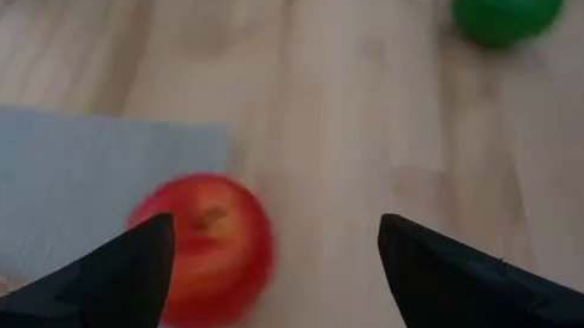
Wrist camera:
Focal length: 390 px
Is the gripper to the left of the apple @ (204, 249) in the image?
no

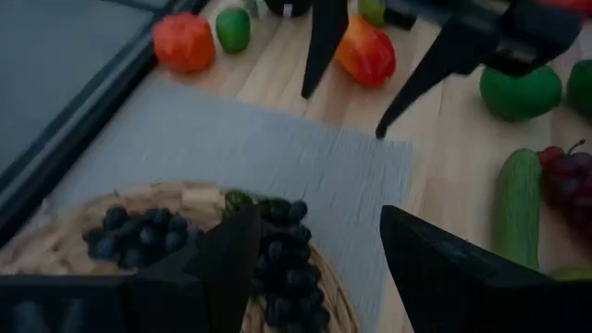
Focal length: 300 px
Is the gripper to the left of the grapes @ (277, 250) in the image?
no

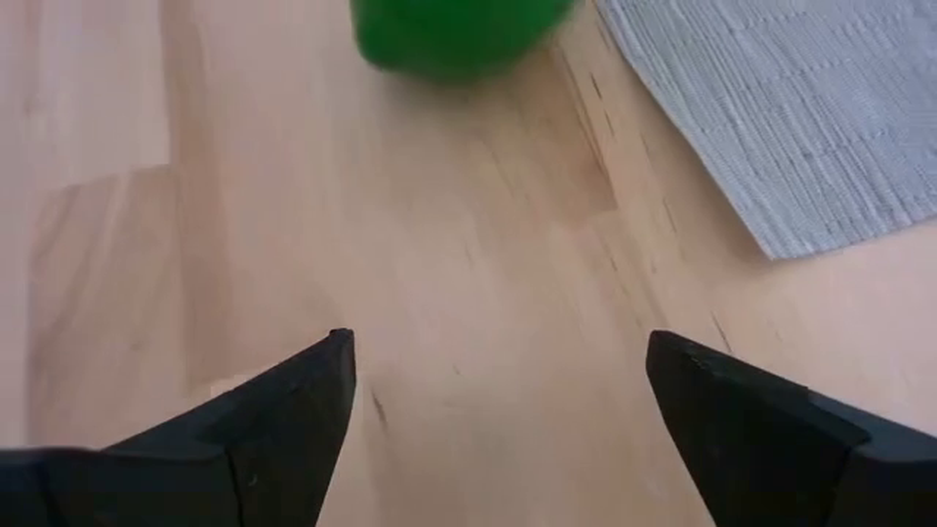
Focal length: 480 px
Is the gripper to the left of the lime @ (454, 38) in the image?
no

